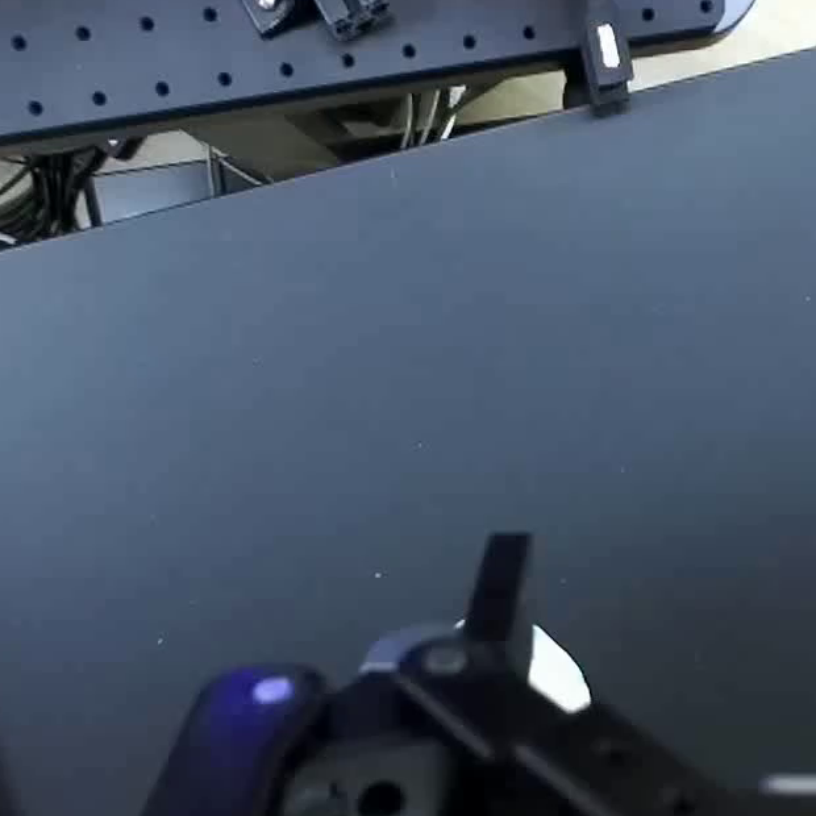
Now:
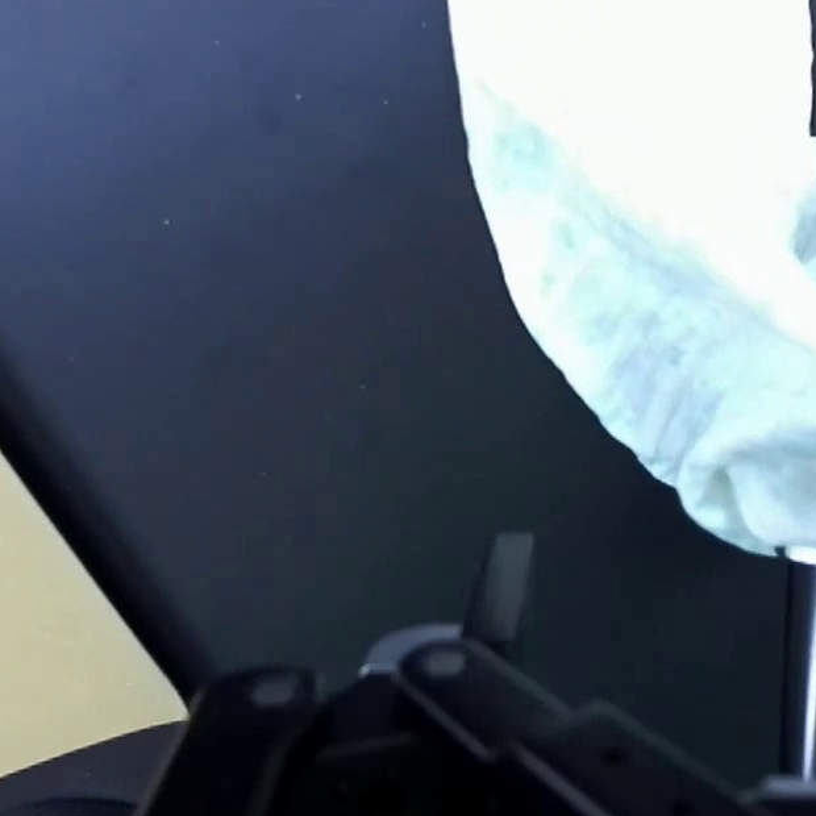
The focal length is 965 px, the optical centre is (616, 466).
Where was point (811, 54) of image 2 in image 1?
hidden
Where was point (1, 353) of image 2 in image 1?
out of view
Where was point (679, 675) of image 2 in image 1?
out of view
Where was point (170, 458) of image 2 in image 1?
out of view
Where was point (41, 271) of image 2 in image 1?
out of view
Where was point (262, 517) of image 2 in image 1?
out of view
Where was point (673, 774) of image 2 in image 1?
on the gripper
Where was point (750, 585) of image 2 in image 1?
out of view
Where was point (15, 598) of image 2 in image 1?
out of view
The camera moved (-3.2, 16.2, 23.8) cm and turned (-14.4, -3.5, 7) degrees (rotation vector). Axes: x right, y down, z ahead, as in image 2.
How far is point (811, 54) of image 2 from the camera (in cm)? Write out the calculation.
Match in image 1: hidden, so can't triangulate
Depth ≈ 33.3 cm
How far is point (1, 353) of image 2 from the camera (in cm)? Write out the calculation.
Match in image 1: out of view, so can't triangulate
Depth ≈ 35.9 cm
